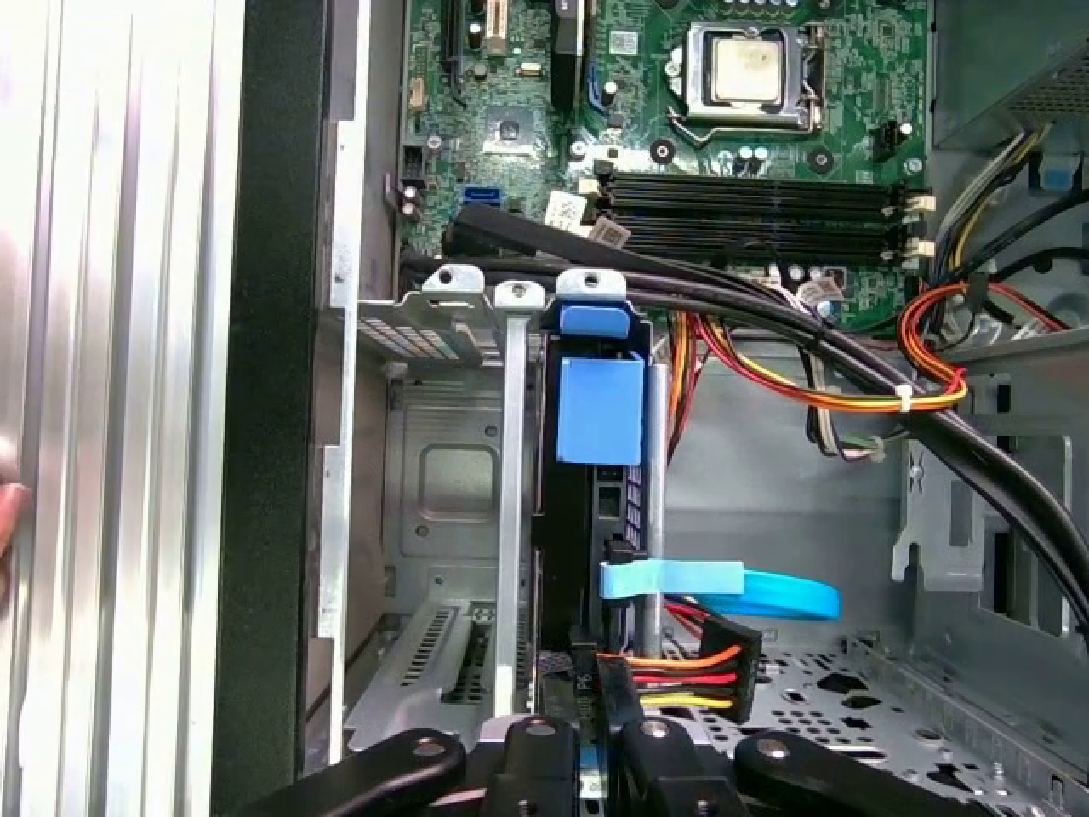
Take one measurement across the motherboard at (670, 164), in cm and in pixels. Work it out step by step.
Real span: about 24.2 cm
Edge pixels: (402, 164), (924, 164)
Span in pixels = 924 - 402 = 522 px
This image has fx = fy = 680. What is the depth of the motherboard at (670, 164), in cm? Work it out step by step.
Depth = focal length * real span / span in pixels = 680 * 24.2 / 522 = 31.5 cm
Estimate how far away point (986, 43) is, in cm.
28.8
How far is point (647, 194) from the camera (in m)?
0.302
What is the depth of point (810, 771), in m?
0.097
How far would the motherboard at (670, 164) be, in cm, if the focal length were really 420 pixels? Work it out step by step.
Depth = focal length * real span / span in pixels = 420 * 24.2 / 522 = 19.5 cm
